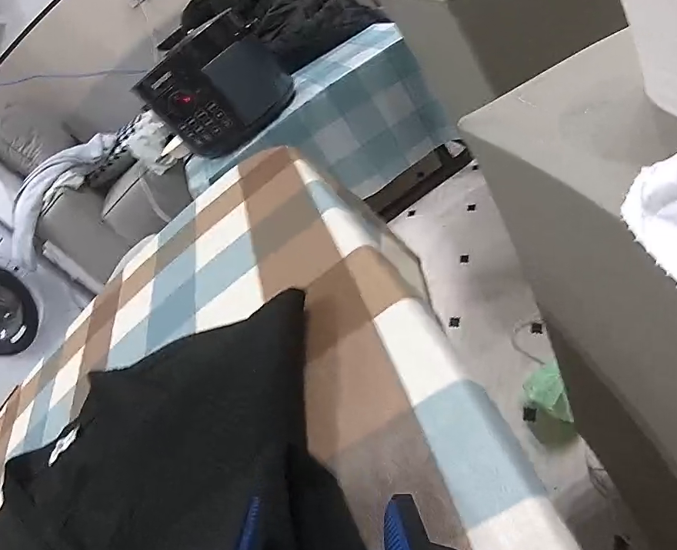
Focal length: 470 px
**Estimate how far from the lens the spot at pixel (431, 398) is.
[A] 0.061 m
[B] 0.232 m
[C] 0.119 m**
[B] 0.232 m

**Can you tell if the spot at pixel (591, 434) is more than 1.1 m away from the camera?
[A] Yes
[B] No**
[B] No

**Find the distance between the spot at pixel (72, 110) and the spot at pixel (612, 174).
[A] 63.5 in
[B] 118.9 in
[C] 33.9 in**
[B] 118.9 in

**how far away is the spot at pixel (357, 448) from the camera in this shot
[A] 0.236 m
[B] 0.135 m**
[A] 0.236 m

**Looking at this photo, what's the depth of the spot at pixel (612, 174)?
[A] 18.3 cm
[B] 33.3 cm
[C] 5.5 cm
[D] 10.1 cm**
[A] 18.3 cm

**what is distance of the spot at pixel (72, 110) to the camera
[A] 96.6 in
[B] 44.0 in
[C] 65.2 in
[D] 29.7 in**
[A] 96.6 in

